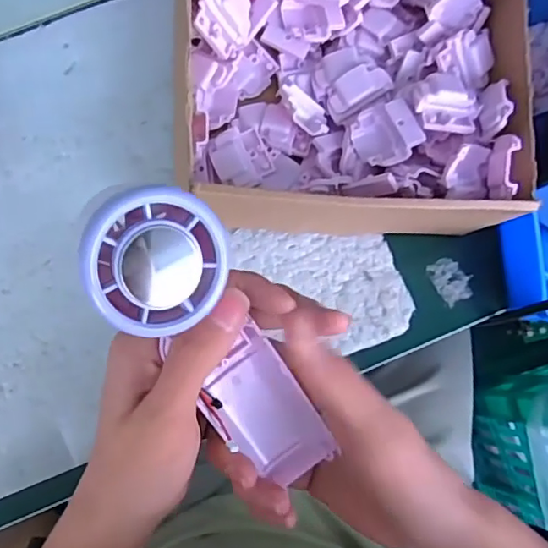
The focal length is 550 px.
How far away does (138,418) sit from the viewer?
219mm

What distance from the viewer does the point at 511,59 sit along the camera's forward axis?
36.4 cm

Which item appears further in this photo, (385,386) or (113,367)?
(385,386)

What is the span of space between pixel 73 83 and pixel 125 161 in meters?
0.062

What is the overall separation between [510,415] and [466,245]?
310mm

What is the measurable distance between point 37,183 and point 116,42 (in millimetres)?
106

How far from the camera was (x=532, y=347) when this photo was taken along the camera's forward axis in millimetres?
726

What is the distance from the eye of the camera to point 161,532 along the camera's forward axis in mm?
427

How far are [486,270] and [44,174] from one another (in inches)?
11.88

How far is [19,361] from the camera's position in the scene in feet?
1.052

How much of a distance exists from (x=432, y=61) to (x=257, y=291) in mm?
207

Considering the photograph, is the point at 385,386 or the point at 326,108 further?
the point at 385,386

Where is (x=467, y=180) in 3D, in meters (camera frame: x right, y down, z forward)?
(0.107, -0.052, 0.351)

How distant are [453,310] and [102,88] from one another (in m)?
0.275

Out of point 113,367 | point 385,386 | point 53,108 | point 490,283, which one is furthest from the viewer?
point 385,386

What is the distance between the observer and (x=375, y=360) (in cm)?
37.2

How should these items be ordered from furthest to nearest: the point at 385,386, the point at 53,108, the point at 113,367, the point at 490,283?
the point at 385,386
the point at 490,283
the point at 53,108
the point at 113,367

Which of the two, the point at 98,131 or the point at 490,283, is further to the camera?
the point at 490,283

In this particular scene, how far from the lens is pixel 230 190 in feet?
0.944

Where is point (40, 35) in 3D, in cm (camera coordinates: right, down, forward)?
(-15.4, -15.6, 35.4)

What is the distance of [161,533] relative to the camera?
426 mm

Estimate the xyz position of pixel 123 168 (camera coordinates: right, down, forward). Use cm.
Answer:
(-10.0, -6.8, 35.4)

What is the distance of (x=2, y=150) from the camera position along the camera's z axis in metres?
0.341
